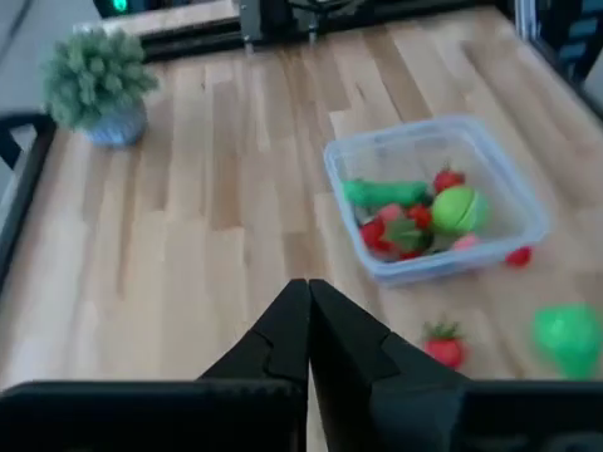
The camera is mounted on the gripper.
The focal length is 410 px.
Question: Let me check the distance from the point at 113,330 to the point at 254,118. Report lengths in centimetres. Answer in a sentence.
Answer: distance from the point at 113,330 to the point at 254,118 is roughly 33.8 centimetres

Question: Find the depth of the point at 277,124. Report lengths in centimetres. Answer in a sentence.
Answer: The range from the camera to the point at 277,124 is 56.7 centimetres.

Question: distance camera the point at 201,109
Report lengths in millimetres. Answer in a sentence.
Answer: From where the picture was taken, the point at 201,109 is about 600 millimetres away.

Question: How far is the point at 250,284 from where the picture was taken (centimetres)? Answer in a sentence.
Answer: The camera is separated from the point at 250,284 by 42.1 centimetres.

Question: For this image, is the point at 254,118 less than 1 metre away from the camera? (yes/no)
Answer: Yes.

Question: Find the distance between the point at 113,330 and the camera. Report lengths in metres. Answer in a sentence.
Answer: Along the camera's viewing axis, the point at 113,330 is 0.400 metres out.

